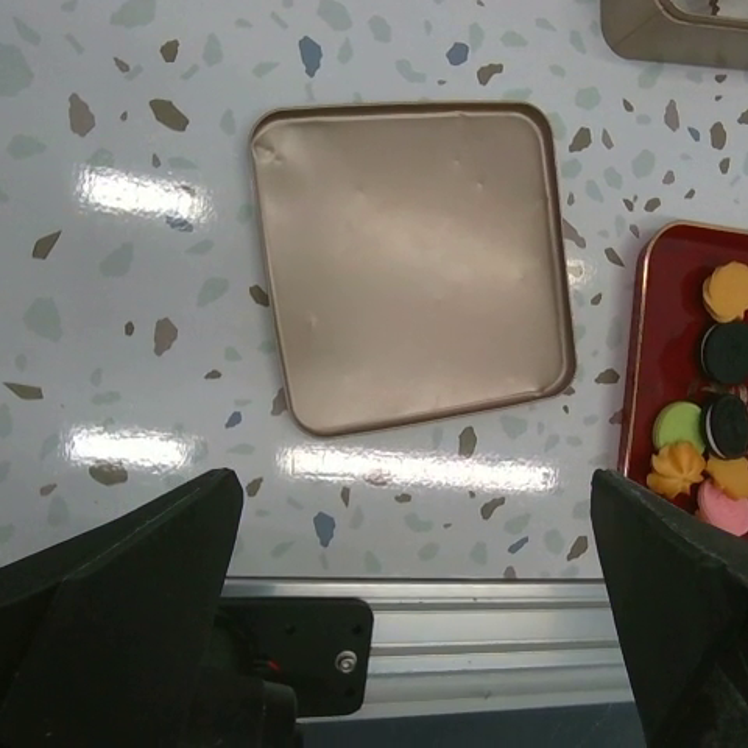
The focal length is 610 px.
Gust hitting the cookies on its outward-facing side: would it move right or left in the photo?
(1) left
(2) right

1

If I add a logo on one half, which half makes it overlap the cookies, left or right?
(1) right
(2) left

1

